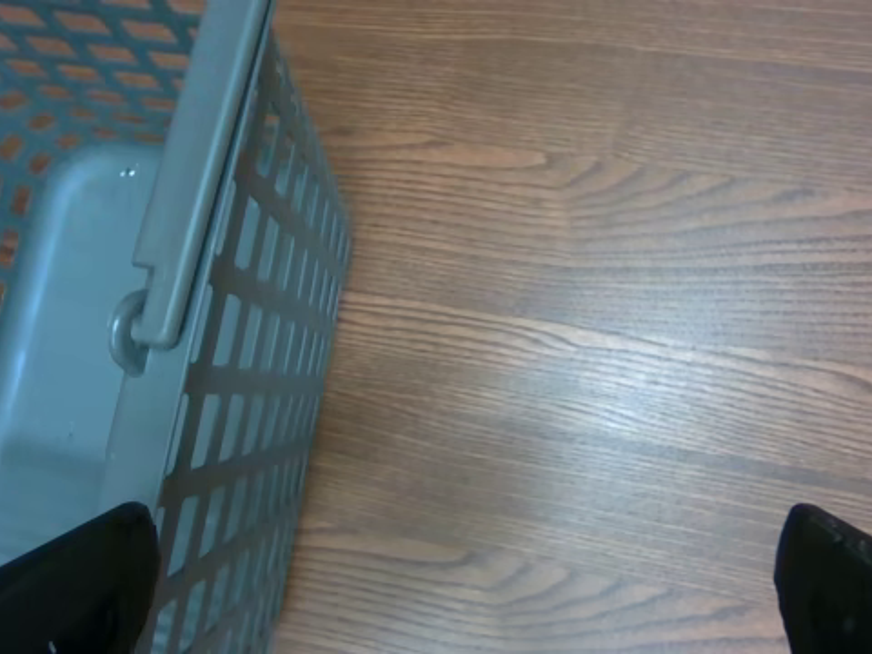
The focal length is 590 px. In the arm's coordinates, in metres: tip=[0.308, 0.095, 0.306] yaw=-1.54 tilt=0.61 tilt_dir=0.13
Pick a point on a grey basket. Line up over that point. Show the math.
Grey basket: at (113, 235)
Spot straight below the gripper: (488, 447)
Offset right in the picture ≈ -0.281 m
Offset up in the picture ≈ 0.155 m
Picture right, in the arm's axes = (cos(yaw), sin(yaw)) = (cos(-1.54), sin(-1.54)) = (0.031, -1.000)
Picture up, in the arm's axes = (-sin(yaw), cos(yaw)) = (1.000, 0.031)
Move = offset right × picture right + offset up × picture up = -0.281 × (0.031, -1.000) + 0.155 × (1.000, 0.031) = (0.146, 0.286) m
Goal = tip + move = (0.308, 0.095) + (0.146, 0.286) = (0.454, 0.381) m
Length of the move = √(0.146² + 0.286²) = 0.321 m
Lined up before the move (within 0.02 m)? 0.321 ≥ 0.02, so no
